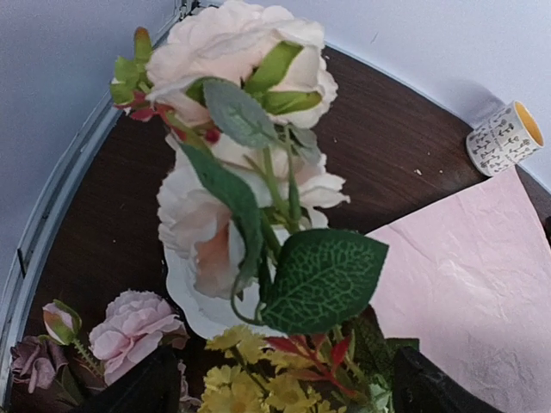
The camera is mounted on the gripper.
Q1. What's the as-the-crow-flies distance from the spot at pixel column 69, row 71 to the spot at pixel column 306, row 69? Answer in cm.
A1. approx. 27.2 cm

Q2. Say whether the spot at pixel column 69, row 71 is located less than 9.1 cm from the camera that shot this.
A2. no

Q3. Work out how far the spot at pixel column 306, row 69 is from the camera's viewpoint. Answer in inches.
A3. approx. 4.0 in

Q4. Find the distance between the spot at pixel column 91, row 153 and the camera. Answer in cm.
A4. approx. 24.6 cm

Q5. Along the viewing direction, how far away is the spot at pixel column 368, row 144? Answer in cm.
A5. approx. 34.3 cm

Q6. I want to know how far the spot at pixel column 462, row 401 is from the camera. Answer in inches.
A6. approx. 2.1 in

